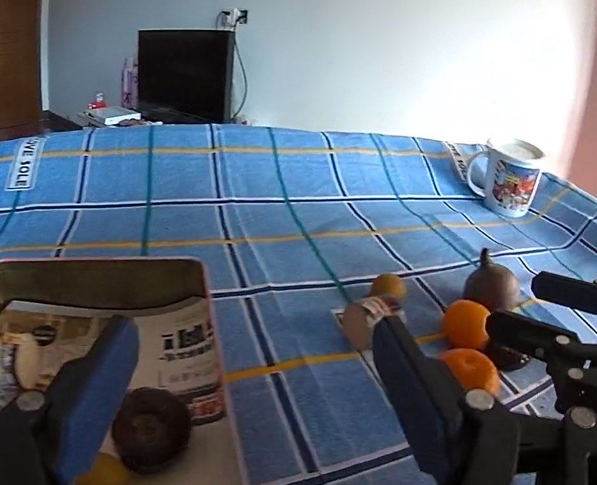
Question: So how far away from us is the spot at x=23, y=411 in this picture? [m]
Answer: approximately 0.062 m

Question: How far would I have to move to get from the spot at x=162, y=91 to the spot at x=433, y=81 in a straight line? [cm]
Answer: approximately 136.8 cm

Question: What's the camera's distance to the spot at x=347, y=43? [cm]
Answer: approximately 134.4 cm

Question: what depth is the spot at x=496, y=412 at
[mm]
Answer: approximately 72 mm

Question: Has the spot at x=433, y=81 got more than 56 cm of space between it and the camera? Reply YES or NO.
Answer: YES

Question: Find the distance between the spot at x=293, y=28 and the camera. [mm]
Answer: approximately 1463 mm

